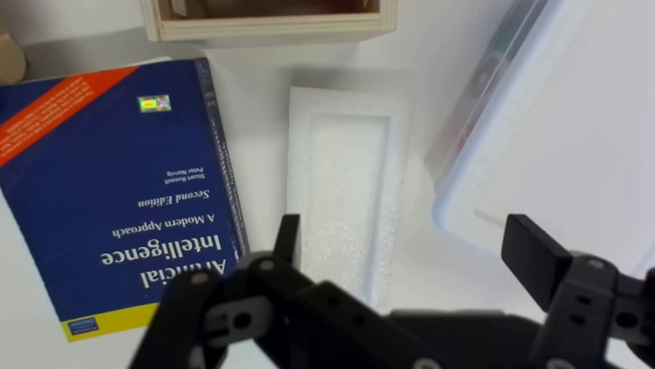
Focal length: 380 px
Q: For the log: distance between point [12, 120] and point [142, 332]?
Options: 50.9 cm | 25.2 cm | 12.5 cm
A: 25.2 cm
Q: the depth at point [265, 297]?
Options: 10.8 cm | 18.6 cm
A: 10.8 cm
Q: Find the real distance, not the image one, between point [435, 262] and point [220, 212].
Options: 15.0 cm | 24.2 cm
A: 24.2 cm
